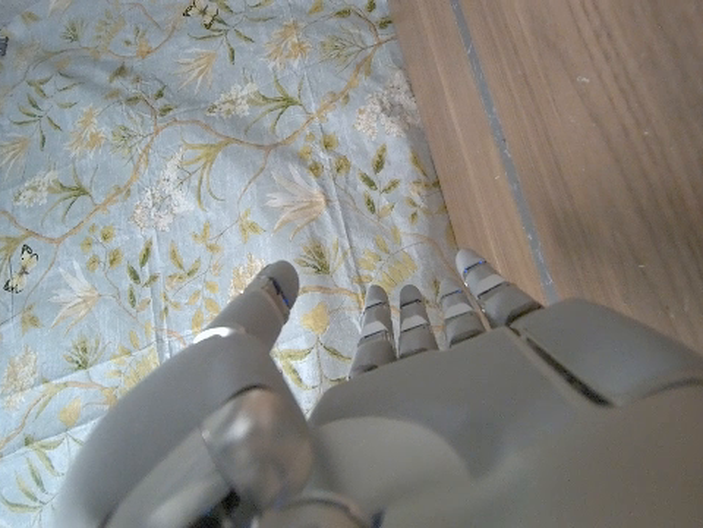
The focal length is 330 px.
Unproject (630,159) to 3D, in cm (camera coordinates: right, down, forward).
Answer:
(11.7, -4.0, 13.1)

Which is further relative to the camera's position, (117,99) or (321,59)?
(117,99)

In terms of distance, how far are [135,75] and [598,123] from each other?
831 millimetres

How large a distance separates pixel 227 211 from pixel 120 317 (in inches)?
9.62

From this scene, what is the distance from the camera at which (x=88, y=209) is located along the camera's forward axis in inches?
25.33

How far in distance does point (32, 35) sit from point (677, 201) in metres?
1.18

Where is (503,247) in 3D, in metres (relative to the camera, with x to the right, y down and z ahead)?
(0.147, -0.015, 0.306)

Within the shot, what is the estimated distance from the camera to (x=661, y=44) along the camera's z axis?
0.11m

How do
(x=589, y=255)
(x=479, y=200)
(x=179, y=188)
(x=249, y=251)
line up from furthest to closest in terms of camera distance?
(x=179, y=188) → (x=249, y=251) → (x=479, y=200) → (x=589, y=255)

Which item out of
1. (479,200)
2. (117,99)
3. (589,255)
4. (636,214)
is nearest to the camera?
(636,214)

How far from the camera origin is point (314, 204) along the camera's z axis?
52.7 centimetres

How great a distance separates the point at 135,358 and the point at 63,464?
175 millimetres

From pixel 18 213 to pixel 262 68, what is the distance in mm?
546

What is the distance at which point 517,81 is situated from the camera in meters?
0.21

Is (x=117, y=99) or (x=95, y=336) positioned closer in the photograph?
(x=95, y=336)

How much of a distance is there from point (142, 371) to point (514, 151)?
589 mm

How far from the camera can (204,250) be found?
1.828ft

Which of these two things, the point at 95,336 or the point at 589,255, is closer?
the point at 589,255

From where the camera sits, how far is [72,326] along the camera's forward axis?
584 mm

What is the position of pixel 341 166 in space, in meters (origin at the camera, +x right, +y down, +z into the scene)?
(-0.014, -0.148, 0.545)

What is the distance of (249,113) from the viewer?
612 mm

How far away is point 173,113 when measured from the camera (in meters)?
0.64

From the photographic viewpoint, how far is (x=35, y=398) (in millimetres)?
562
